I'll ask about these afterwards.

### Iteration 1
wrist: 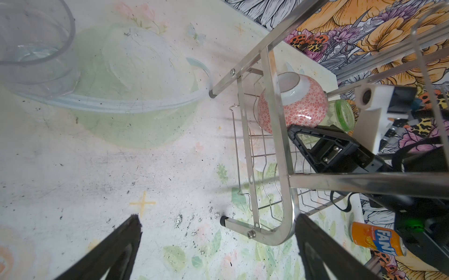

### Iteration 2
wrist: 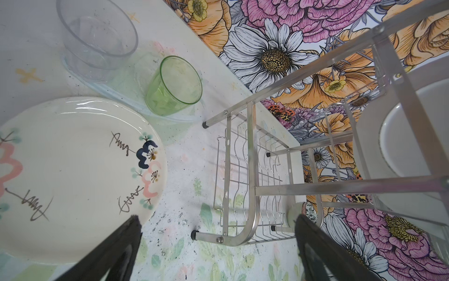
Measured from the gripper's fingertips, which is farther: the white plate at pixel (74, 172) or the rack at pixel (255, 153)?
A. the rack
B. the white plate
B
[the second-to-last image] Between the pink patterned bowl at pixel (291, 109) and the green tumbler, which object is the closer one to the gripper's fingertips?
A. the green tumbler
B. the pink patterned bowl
B
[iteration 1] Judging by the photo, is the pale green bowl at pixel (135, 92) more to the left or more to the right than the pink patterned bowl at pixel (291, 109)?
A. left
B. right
A
